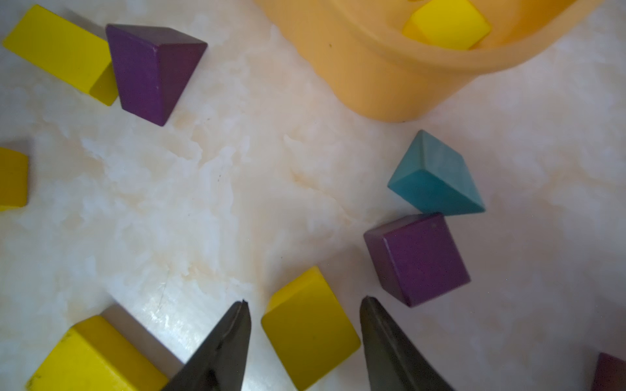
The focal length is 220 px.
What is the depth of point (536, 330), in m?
0.116
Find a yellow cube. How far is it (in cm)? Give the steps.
Position in the image: (309, 325)
Edge pixels: (274, 349), (342, 308)
Size in pixels = sqrt((342 - 274)^2 + (349 - 308)^2) = 79 px
Real size ≈ 3.1 cm
Distance = focal length * real size / size in pixels = 220 * 3.1 / 79 = 8.6 cm
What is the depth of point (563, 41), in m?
0.146
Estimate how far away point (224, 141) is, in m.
0.130
